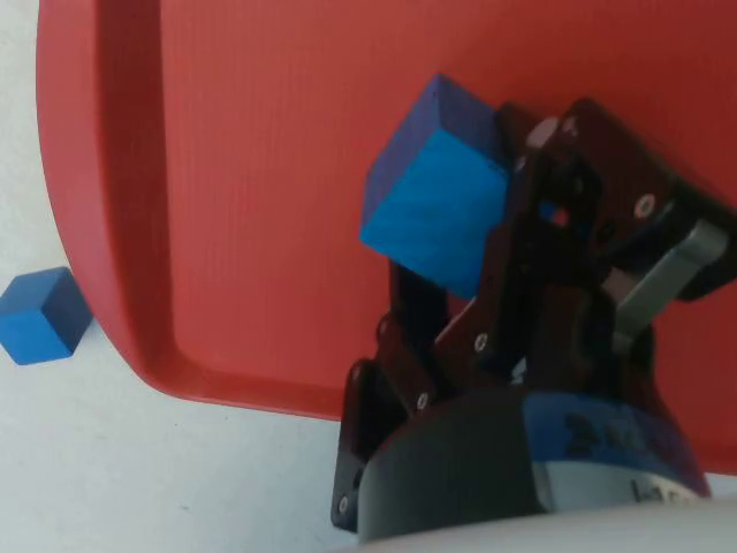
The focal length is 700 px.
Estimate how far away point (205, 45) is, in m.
0.253
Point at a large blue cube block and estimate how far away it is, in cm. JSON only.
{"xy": [44, 311], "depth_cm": 30.0}
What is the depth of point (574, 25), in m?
0.242
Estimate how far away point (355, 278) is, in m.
0.311
